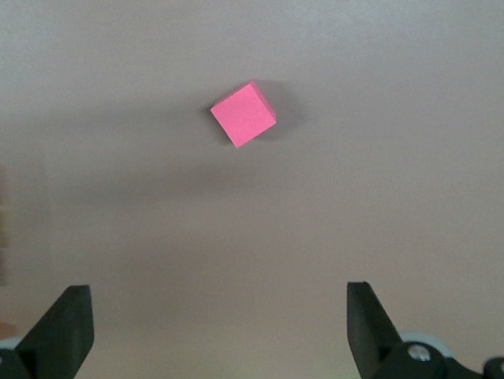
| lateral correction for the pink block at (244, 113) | right 9mm |
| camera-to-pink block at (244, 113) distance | 541mm |
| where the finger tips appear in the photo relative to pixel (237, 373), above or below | above |
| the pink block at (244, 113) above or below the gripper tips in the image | above |
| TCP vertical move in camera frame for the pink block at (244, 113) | up |
